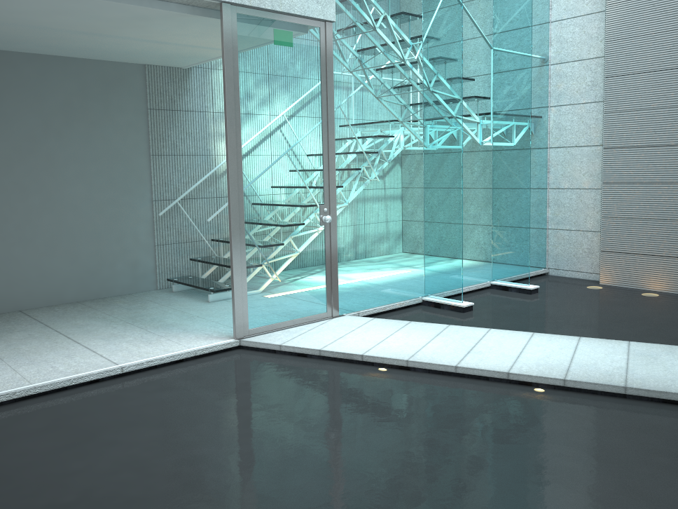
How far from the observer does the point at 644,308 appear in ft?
15.6

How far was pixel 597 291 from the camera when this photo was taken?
5442mm

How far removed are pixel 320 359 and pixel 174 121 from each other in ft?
9.82

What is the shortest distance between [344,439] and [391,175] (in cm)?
256

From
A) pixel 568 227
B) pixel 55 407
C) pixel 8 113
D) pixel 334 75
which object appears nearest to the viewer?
pixel 55 407

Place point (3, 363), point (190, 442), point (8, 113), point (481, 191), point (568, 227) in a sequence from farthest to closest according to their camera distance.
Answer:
point (568, 227) → point (481, 191) → point (8, 113) → point (3, 363) → point (190, 442)

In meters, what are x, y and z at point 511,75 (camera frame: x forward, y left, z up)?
(5.32, -1.49, 1.54)

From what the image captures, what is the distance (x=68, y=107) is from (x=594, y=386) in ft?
14.3

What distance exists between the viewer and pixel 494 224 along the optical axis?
5617 millimetres

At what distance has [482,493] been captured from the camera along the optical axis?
2.13 meters

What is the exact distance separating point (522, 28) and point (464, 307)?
7.97 ft

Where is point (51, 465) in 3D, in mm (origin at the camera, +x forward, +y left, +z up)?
(2397, 1104, -807)

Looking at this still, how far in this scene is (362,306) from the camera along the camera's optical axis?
462 cm

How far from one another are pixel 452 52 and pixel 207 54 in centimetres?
195

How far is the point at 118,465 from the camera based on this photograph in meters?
2.39

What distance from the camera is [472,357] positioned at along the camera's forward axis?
11.3ft

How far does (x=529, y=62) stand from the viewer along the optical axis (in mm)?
5180

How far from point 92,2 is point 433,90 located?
2519 mm

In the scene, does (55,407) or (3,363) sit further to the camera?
(3,363)

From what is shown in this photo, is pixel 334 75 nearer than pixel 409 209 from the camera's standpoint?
Yes

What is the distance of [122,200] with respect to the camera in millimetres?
5361

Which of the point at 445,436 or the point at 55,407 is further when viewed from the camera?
the point at 55,407

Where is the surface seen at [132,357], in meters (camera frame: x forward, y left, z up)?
(3.57, 1.19, -0.59)
